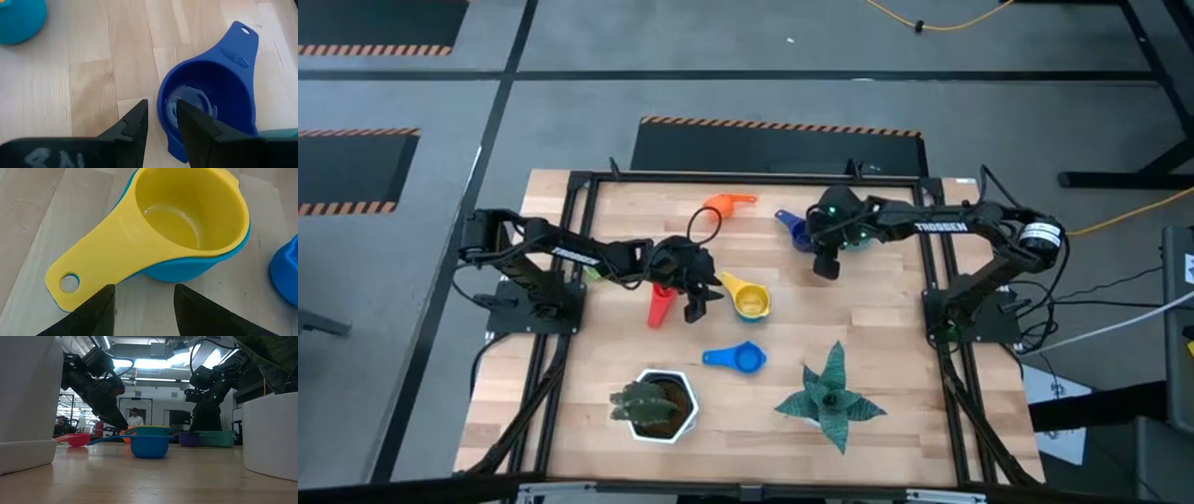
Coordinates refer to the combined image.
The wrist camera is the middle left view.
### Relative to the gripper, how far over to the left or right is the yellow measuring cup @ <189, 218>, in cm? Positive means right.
4.6

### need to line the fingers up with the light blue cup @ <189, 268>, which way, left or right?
right

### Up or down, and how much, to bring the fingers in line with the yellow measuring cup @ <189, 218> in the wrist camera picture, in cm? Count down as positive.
-2.0

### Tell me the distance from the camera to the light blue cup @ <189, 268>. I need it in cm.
13.7

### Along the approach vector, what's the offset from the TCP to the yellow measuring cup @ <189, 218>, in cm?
9.1

